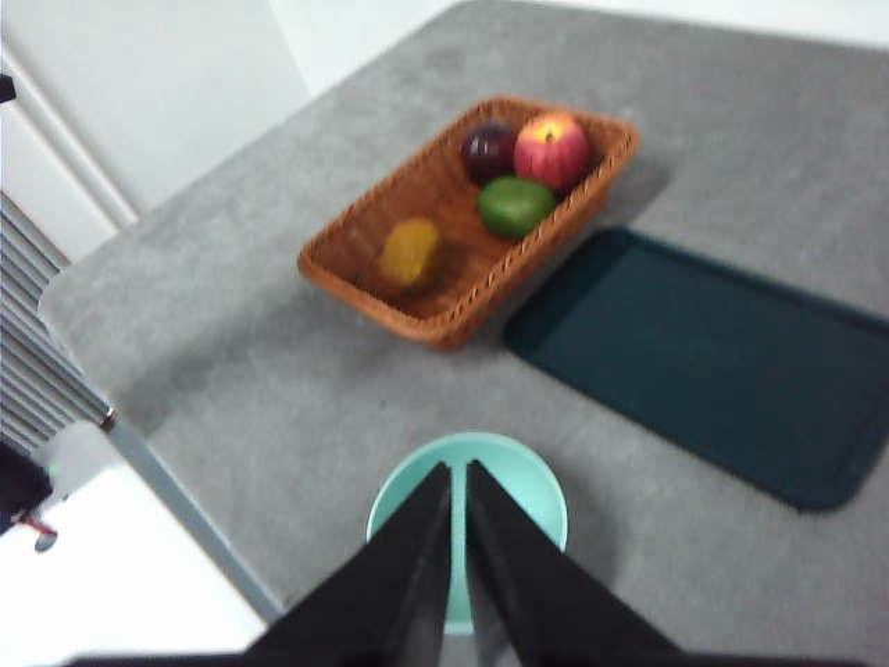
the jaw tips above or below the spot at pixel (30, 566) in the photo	above
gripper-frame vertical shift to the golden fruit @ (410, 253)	2.3 inches down
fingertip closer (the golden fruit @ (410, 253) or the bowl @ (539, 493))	the bowl
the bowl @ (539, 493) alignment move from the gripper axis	2.0 inches right and 6.5 inches down
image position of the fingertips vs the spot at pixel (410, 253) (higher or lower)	lower
